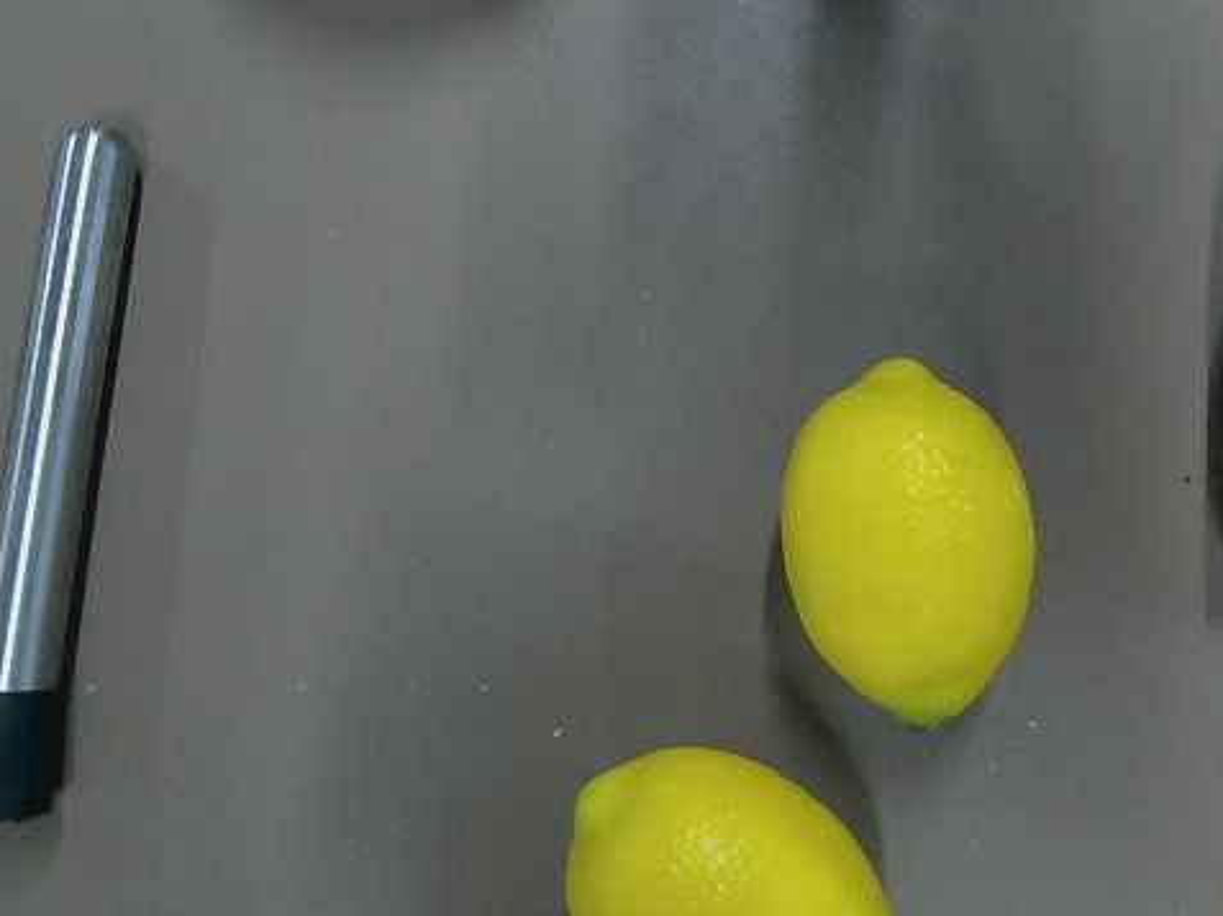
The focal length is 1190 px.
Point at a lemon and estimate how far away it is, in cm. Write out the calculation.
Location: (906, 491)
Endpoints: (800, 431), (1014, 645)
Apparent size = sqrt((1014 - 800)**2 + (645 - 431)**2) = 303 px
Physical size ~ 7.4 cm
Depth = focal length * physical size / apparent size = 1190 * 7.4 / 303 = 29.1 cm
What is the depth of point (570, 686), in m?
0.348
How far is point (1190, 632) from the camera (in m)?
0.336
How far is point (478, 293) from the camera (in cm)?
37.2
